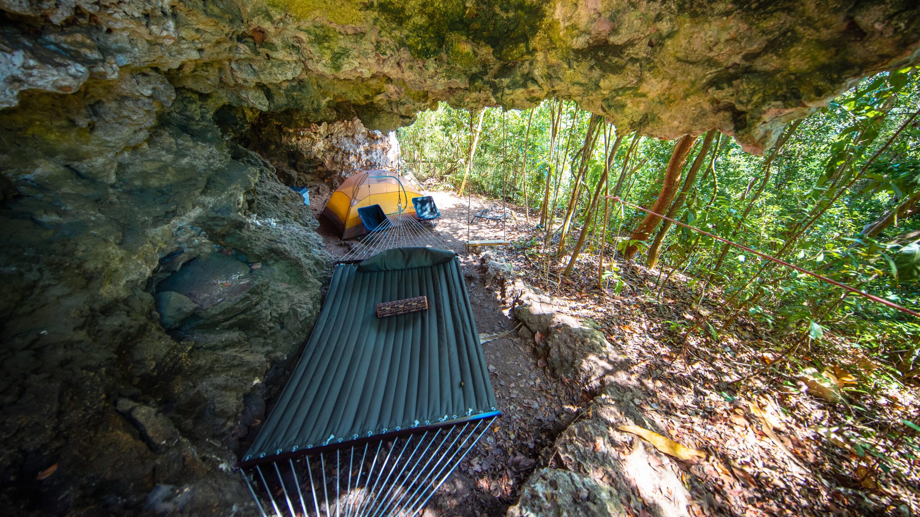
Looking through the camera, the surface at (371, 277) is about 4.307 meters away.
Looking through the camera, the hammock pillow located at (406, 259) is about 4.462 meters away.
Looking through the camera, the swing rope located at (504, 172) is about 4.998 meters away.
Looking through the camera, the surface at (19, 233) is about 2.203 meters away.
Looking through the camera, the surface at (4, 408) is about 1.933 meters away.
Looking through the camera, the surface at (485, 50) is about 3.057 meters away.
